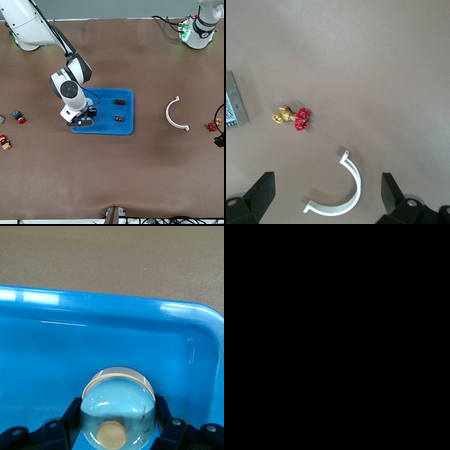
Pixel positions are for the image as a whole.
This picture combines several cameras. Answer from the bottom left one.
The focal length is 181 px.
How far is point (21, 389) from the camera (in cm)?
15.9
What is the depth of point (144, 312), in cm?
11.7
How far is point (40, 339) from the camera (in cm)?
15.2
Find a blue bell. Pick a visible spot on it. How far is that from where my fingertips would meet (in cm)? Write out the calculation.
Where the fingertips would meet: pixel (119, 404), depth ~ 16.4 cm
Blue bell: pixel (119, 411), depth ~ 11.8 cm
Ahead = object depth - fingertip depth = 11.8 - 16.4 = -4.6 cm
Right of the fingertips ~ 0.3 cm
Down from the fingertips ~ -1.2 cm
Distance = sqrt(ahead**2 + right**2 + down**2) = sqrt((-4.6)**2 + 0.3**2 + (-1.2)**2) = 4.8 cm
